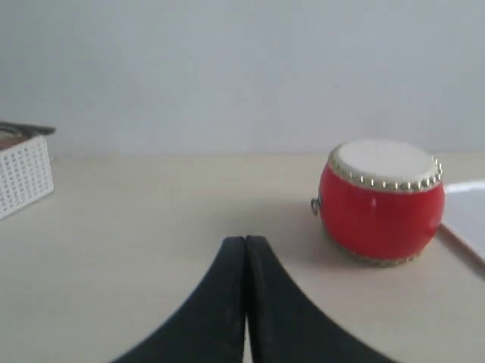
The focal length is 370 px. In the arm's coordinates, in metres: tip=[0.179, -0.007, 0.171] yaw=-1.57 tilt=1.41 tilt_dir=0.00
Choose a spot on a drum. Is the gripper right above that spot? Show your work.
Drum: at (380, 203)
Spot straight below the gripper: below the image
Gap right in the image ~ 0.143 m
Gap up in the image ~ 0.228 m
Image right, in the arm's axes = (cos(yaw), sin(yaw)) = (cos(-1.57), sin(-1.57)) = (0.001, -1.000)
Image up, in the arm's axes = (-sin(yaw), cos(yaw)) = (1.000, 0.001)
Move = gap right * image right + gap up * image up = 0.143 * (0.001, -1.000) + 0.228 * (1.000, 0.001) = (0.228, -0.143) m
Goal = tip + move = (0.179, -0.007) + (0.228, -0.143) = (0.407, -0.150) m
Distance to move = sqrt(0.228**2 + (-0.143)**2) = 0.269 m
Lined up (within 0.02 m)? 0.269 >= 0.02, so no
